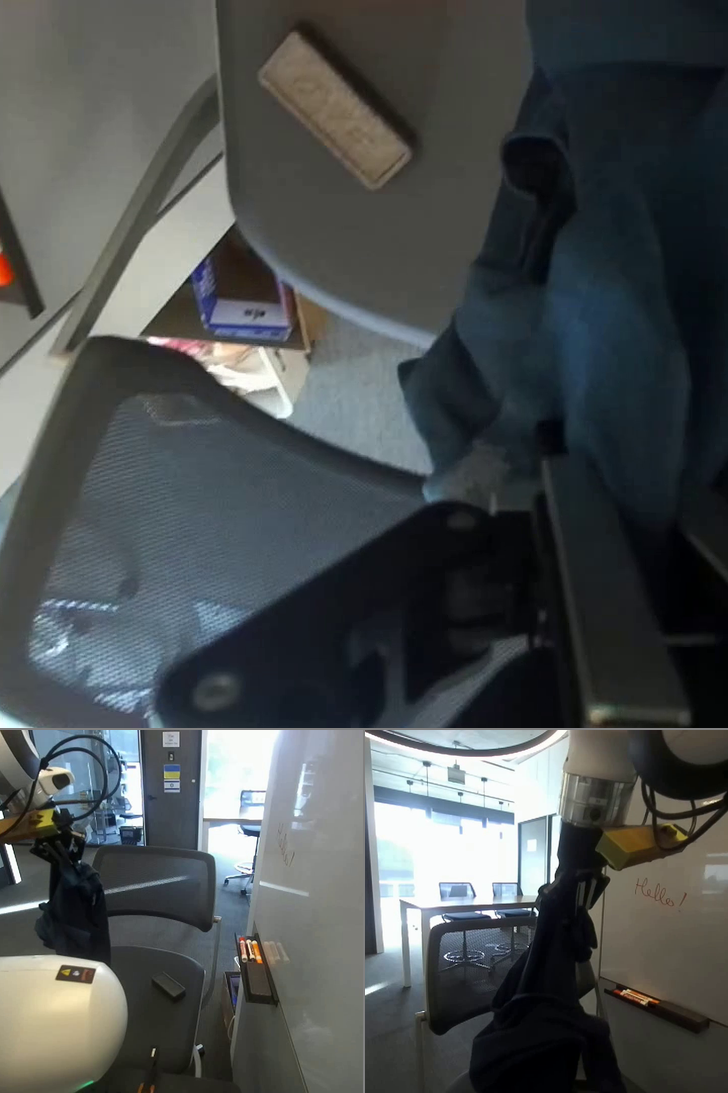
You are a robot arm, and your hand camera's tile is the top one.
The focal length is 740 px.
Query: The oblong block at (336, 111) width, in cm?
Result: Around 6.0 cm, I'd say.
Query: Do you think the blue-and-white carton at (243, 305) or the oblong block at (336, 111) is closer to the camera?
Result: That would be the oblong block.
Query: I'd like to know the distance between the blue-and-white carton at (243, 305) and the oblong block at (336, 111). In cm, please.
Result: 97.7 cm
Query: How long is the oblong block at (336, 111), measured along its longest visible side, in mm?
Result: Estimated 129 mm.
